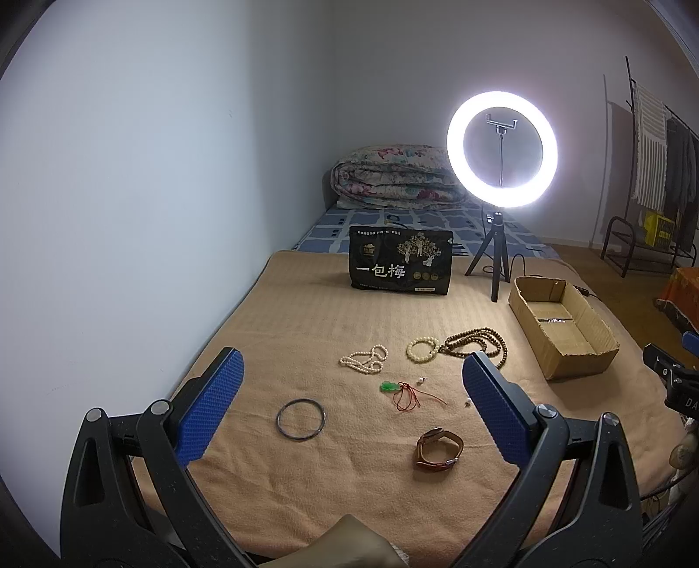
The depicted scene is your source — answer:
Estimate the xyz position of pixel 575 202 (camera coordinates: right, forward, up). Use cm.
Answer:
(177.4, 151.4, 58.4)

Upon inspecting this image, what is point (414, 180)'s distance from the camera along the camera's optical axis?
125.2cm

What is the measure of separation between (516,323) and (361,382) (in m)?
0.349

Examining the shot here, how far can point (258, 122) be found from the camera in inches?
24.31

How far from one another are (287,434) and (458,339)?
341 millimetres

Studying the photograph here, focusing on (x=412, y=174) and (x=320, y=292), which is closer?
(x=320, y=292)

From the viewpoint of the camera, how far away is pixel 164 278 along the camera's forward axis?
14.47 inches

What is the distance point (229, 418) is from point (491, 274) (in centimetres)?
70.1

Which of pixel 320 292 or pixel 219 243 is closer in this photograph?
pixel 219 243

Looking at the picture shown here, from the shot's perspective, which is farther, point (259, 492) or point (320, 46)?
point (320, 46)

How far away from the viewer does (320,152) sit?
3.895ft

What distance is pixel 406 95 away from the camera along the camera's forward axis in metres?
1.408

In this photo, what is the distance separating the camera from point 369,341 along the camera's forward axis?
18.75 inches

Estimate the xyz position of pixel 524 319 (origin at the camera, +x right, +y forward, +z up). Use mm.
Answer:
(342, 449, -85)

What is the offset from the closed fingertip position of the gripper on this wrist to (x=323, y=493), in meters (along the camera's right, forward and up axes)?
(-0.031, 0.107, -0.219)

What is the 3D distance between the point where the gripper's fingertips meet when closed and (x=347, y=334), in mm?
374

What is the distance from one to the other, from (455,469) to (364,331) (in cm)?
30.3

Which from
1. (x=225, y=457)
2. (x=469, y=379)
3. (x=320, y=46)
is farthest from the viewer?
(x=320, y=46)

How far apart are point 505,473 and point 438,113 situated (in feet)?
5.930

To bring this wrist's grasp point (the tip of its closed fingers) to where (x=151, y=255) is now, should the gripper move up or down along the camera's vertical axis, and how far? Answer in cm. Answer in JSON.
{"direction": "up", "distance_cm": 6.7}

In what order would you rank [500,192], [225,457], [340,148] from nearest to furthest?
[225,457] → [500,192] → [340,148]

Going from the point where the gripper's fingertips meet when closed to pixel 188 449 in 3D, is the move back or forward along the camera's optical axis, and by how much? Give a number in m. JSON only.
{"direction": "back", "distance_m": 0.072}

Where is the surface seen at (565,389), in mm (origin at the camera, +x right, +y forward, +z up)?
(361, 315, -190)

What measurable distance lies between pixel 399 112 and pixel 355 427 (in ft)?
5.653

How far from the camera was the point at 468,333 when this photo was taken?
473 mm

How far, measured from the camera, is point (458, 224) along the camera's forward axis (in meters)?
1.109

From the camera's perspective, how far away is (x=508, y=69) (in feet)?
3.870
